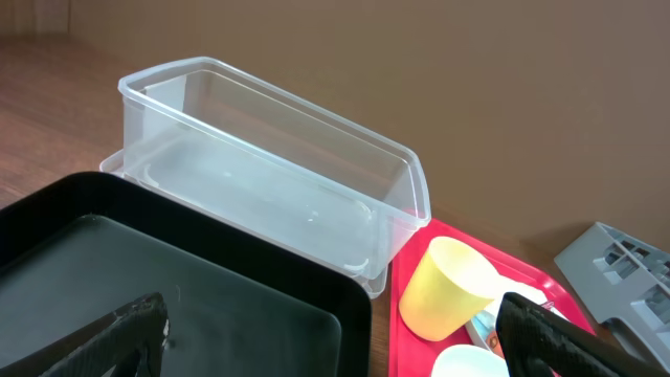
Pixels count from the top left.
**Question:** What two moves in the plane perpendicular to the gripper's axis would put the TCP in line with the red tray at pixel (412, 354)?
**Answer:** right by 72 millimeters; down by 202 millimeters

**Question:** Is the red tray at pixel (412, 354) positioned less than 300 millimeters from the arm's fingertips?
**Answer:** yes

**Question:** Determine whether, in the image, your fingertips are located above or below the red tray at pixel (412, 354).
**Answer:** above

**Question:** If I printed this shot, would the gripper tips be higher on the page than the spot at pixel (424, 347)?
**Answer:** yes

